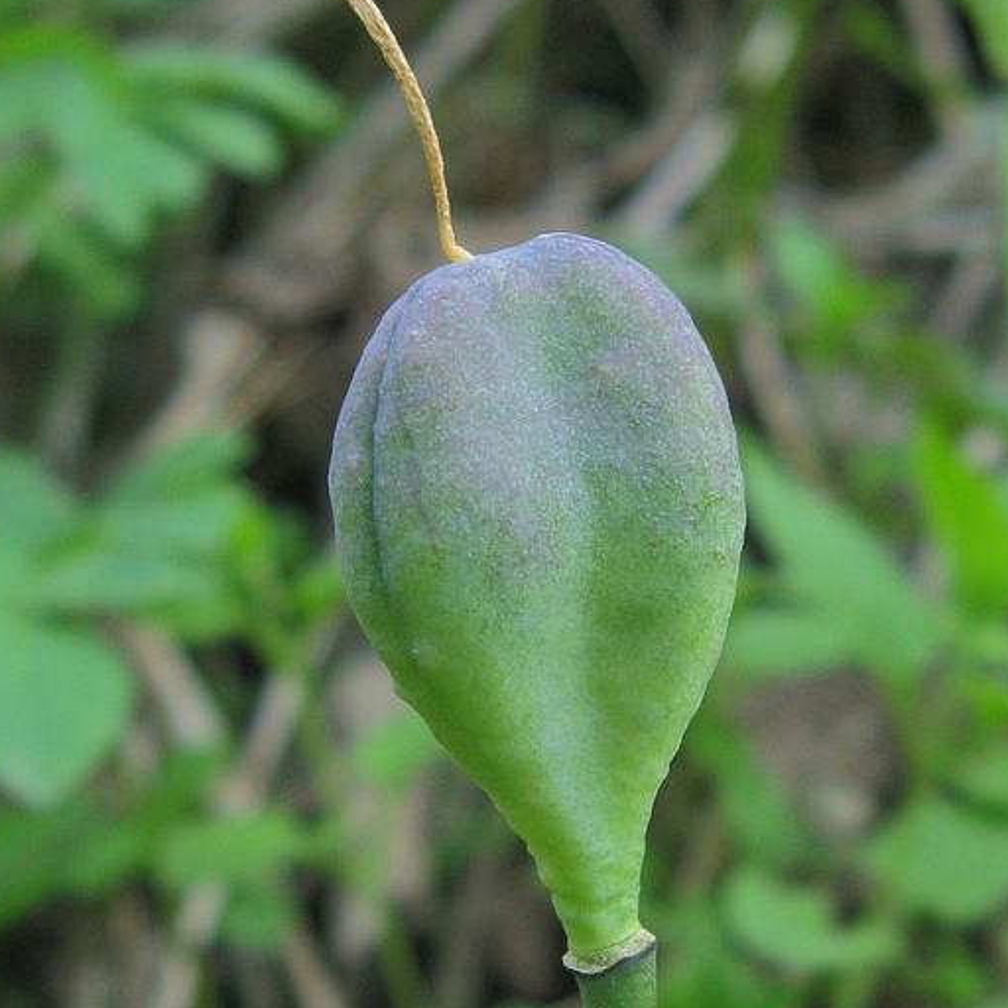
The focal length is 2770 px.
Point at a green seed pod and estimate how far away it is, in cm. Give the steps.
Pixel: (544, 542)
Edge pixels: (514, 252), (591, 955)
Span in the image = √((591 - 514)² + (955 - 252)²) = 707 px
Physical span ≈ 2.7 cm
Depth = focal length × physical span / span in the image = 2770 × 2.7 / 707 = 10.6 cm
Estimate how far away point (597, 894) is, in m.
0.109
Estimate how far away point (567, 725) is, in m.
0.108
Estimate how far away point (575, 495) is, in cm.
10.5
